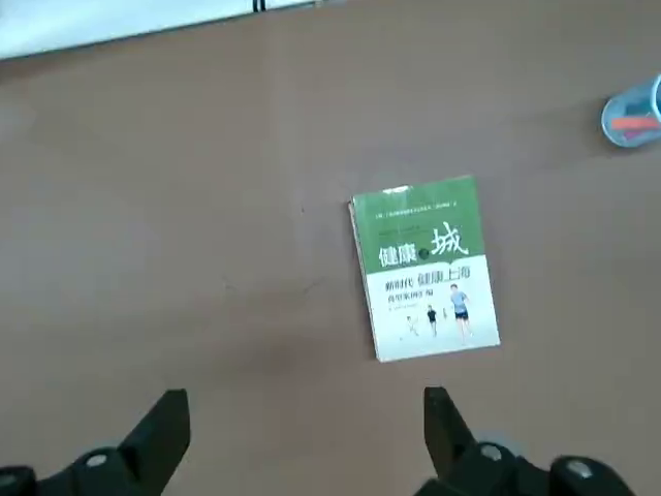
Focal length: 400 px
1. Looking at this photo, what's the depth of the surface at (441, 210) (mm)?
559mm
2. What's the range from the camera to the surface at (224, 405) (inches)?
24.1in
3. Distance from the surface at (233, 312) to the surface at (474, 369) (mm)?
378mm
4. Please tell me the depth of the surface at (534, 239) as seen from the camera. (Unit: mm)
605mm
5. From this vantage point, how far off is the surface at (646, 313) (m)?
0.606m
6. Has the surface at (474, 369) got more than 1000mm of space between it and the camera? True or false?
false
